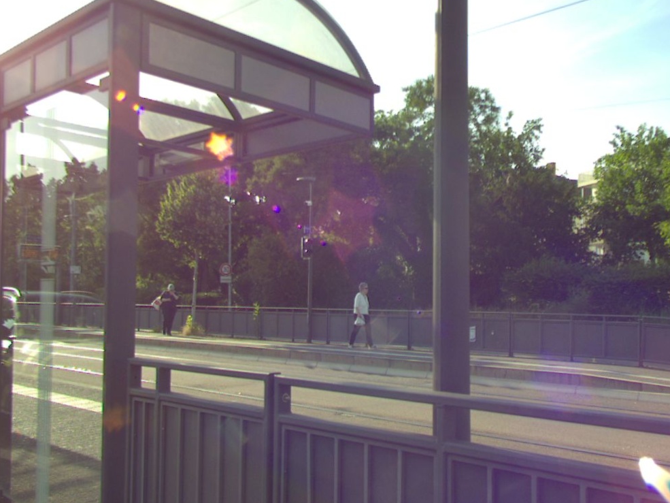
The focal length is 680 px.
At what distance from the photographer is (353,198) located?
96.3ft

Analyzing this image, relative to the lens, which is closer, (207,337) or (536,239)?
(207,337)

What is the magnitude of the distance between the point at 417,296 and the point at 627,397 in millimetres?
23503

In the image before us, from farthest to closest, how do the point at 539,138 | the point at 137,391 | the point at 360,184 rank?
the point at 539,138 > the point at 360,184 > the point at 137,391

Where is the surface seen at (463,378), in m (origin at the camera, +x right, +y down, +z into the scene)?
(2.34, 2.25, 12.17)

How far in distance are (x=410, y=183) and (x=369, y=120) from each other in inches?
1028

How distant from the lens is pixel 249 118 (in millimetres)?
5317

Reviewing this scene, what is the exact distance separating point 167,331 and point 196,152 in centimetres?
1784

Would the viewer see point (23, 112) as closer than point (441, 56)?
No

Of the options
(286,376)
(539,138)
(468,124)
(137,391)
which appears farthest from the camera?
(539,138)

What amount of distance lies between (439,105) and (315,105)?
2.23 m

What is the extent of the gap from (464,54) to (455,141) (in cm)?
25

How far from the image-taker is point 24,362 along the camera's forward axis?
1680cm

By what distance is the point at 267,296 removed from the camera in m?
31.9

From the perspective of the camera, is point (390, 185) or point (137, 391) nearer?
point (137, 391)

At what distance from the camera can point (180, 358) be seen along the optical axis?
57.9 feet

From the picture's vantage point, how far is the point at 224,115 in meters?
5.22

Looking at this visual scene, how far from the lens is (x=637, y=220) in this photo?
30.0m

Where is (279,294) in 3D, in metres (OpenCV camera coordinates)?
(-2.56, 1.95, 31.81)

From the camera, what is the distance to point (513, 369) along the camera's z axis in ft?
38.2

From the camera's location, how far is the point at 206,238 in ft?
71.1

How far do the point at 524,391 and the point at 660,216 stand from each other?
2055 centimetres

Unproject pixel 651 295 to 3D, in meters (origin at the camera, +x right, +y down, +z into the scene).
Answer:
(10.98, 1.49, 23.01)
